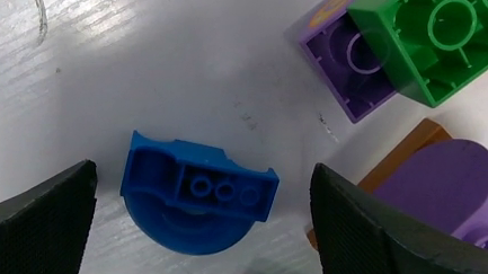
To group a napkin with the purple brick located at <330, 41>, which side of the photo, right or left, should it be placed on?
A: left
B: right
B
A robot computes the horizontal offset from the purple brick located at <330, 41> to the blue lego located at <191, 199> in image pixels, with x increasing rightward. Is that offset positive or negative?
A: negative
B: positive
A
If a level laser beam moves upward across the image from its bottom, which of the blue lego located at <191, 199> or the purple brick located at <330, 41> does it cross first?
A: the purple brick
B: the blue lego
B
